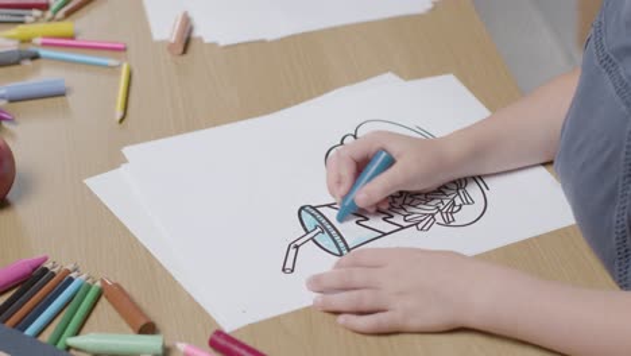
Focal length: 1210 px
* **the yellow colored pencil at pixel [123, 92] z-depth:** 1151 millimetres
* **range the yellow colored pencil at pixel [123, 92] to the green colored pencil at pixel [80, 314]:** 279 millimetres
